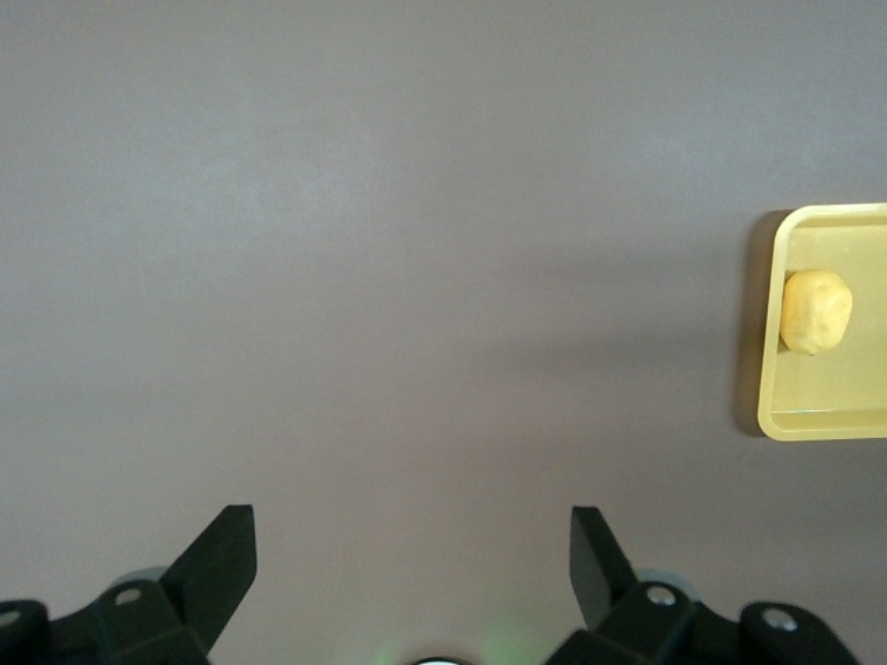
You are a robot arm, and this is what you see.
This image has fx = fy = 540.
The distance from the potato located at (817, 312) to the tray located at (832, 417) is 14.7 centimetres.
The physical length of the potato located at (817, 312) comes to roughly 9.4 centimetres.
